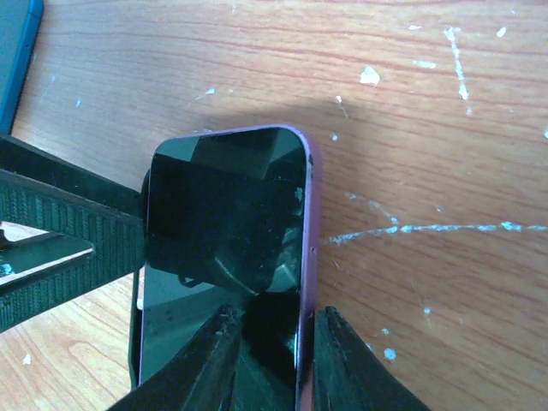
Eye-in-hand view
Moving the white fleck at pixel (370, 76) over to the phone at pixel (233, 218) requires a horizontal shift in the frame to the left.
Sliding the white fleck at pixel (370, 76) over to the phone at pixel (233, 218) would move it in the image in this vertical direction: down.
